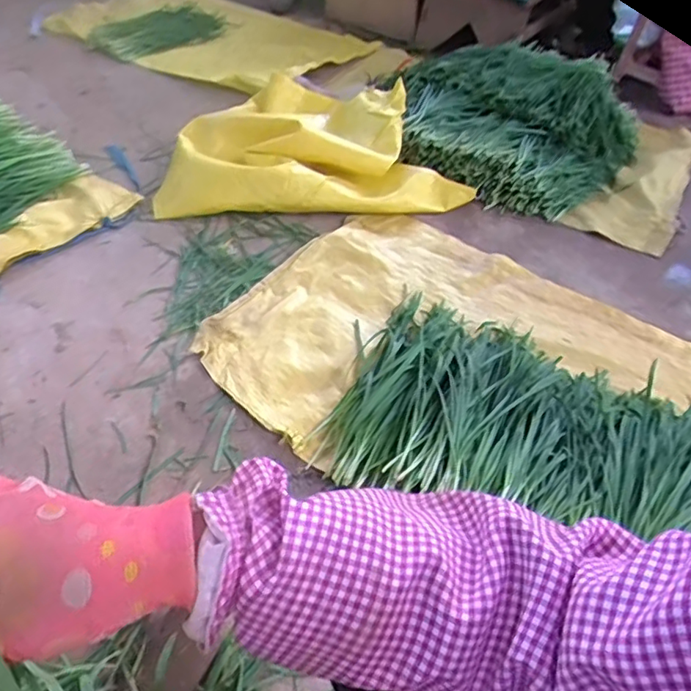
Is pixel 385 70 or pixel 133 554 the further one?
pixel 385 70

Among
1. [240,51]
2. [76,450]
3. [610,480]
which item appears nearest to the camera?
[610,480]

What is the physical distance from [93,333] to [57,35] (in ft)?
4.437

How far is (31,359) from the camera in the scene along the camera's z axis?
95.9cm

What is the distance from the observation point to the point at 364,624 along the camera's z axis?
29.1cm

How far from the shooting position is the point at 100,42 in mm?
1745

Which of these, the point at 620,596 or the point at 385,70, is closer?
the point at 620,596

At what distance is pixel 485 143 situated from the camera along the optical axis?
4.034ft

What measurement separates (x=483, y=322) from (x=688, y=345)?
37.2 centimetres

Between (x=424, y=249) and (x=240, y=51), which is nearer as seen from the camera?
(x=424, y=249)

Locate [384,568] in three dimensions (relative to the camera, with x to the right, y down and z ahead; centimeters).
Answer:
(2.0, 11.5, 30.0)

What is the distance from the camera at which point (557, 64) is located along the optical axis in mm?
1400

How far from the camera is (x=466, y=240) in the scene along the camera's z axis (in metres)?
1.216

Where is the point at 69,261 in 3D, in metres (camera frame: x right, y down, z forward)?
(-0.532, -0.162, 1.120)

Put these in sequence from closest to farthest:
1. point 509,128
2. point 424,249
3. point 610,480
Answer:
point 610,480
point 424,249
point 509,128

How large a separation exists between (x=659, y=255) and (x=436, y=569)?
1.175m

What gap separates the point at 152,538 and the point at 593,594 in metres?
0.210

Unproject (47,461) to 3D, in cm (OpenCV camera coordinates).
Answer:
(-41.5, 16.1, 81.0)

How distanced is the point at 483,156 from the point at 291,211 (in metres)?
0.424

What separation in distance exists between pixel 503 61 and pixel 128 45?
1.106 meters

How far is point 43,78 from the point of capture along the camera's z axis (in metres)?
1.588

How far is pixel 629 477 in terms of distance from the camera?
753 millimetres

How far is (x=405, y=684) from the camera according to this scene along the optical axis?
301 mm
